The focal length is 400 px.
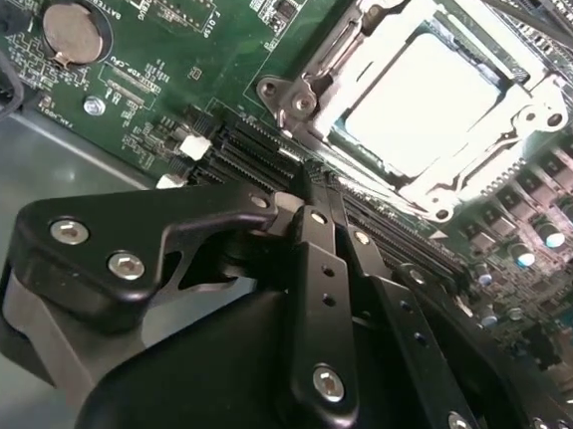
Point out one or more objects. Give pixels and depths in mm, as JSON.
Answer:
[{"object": "cpu", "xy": [421, 104], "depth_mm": 140}, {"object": "round coin battery", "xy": [73, 31], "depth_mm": 133}]

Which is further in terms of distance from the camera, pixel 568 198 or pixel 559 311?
pixel 559 311

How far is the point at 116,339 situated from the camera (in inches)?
2.66

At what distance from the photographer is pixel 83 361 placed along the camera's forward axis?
6.2 cm

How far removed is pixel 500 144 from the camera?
152 millimetres

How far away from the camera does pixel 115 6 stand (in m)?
0.134

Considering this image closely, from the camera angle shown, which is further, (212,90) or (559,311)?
(559,311)

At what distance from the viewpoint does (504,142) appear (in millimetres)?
152

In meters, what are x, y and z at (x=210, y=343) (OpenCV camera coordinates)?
(-0.013, 0.022, 0.068)

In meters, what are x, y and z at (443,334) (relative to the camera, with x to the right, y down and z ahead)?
(0.041, 0.031, 0.102)

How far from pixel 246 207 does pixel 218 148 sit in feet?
0.181

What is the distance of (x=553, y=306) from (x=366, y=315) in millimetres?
166

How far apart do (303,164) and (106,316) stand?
4.11 inches

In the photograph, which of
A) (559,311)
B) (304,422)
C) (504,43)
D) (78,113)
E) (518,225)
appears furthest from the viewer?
(559,311)

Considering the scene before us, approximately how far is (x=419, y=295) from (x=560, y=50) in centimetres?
10.1

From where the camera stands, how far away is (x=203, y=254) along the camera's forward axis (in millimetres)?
106

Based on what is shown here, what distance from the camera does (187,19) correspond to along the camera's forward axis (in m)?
0.135

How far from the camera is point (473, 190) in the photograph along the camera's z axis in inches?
6.64
